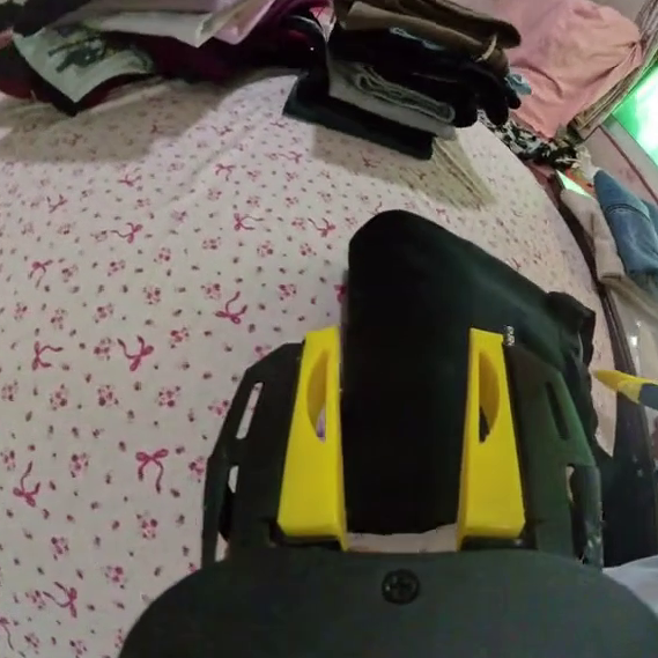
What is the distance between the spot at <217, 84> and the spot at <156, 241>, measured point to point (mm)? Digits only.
406
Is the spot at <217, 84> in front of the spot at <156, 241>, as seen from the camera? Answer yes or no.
No
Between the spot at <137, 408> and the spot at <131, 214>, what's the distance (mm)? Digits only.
231
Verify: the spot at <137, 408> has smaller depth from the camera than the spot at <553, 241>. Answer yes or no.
Yes
